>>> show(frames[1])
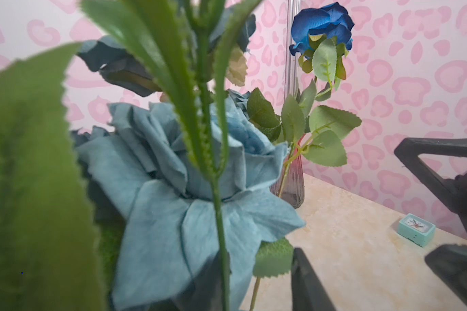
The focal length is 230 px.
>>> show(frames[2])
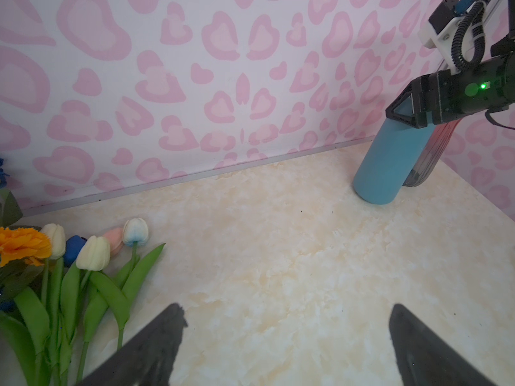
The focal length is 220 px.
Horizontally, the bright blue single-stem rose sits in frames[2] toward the left.
